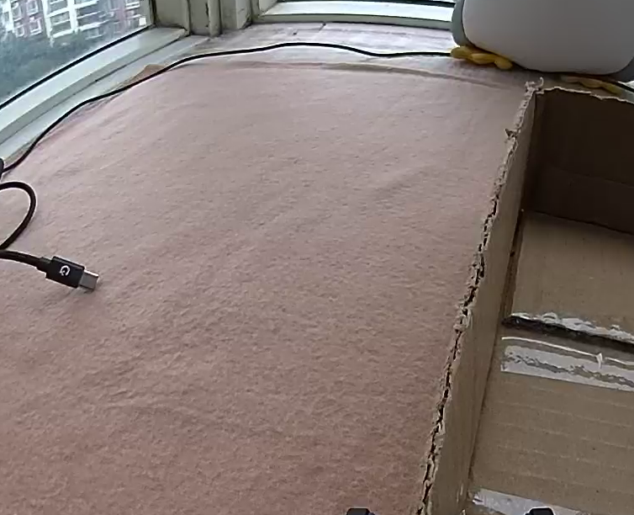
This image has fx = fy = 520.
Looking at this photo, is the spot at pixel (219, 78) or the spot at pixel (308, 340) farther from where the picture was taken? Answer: spot at pixel (219, 78)
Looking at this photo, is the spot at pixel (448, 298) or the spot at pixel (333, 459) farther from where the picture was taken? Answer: spot at pixel (448, 298)
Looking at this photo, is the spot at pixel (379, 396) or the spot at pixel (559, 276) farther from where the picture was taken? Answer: spot at pixel (559, 276)
